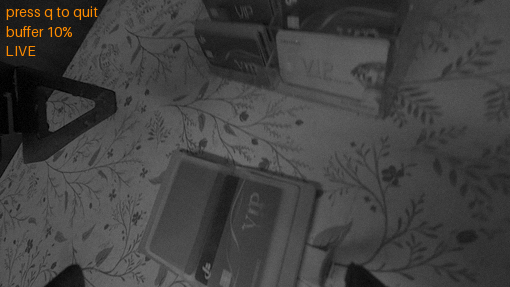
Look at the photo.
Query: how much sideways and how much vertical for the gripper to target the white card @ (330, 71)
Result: 9.2 centimetres right; 3.3 centimetres up
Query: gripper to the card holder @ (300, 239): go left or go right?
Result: right
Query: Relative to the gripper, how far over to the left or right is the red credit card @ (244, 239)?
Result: 2.5 centimetres right
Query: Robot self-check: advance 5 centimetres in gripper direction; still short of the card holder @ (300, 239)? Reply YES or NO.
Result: YES
